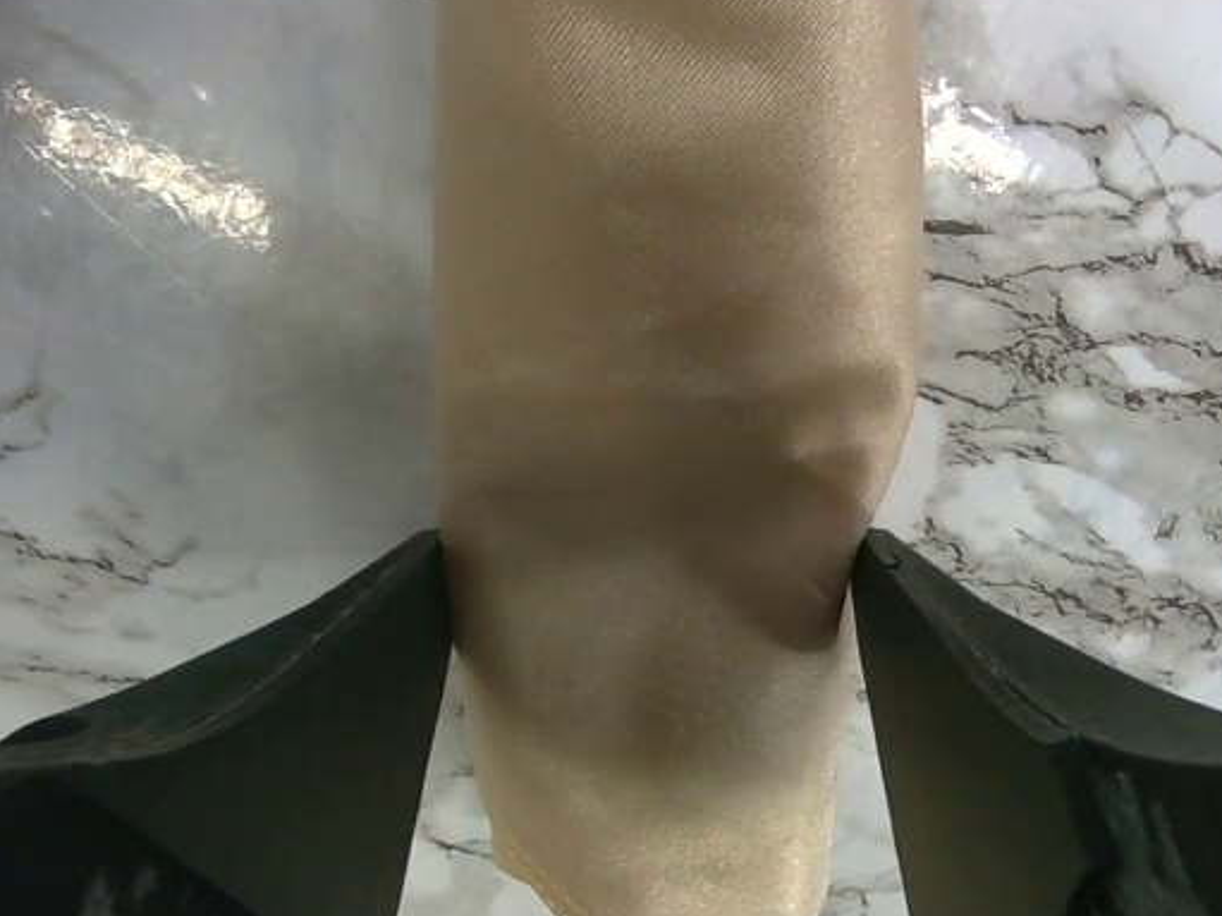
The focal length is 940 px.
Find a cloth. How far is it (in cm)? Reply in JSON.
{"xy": [680, 197], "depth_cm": 10.2}
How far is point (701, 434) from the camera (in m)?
0.12
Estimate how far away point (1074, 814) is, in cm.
6.4
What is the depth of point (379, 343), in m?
0.14
